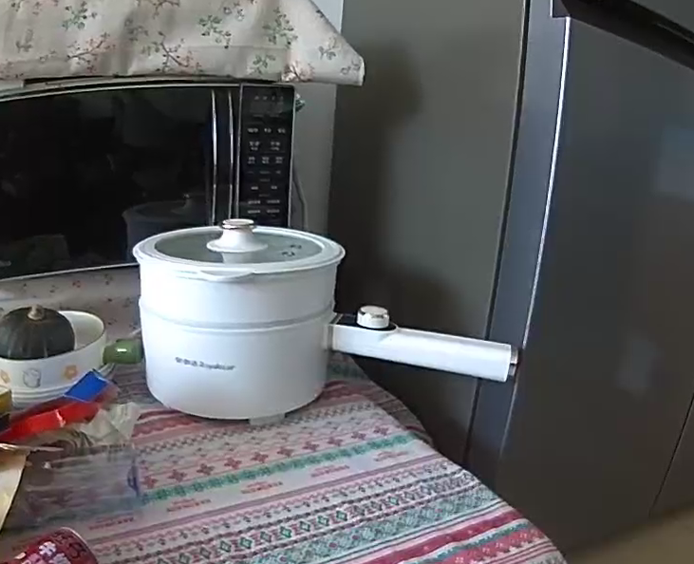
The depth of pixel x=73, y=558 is 33 cm.
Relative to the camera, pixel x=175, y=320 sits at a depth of 58 cm.
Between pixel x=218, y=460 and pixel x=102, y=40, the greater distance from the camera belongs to pixel x=102, y=40.
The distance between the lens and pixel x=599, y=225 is 63 cm.
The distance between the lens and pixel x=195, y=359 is 58 cm.
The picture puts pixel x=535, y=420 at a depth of 67 cm.
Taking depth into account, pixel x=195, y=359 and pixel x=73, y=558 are 27 cm apart.
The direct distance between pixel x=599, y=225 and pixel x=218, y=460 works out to 49 cm.
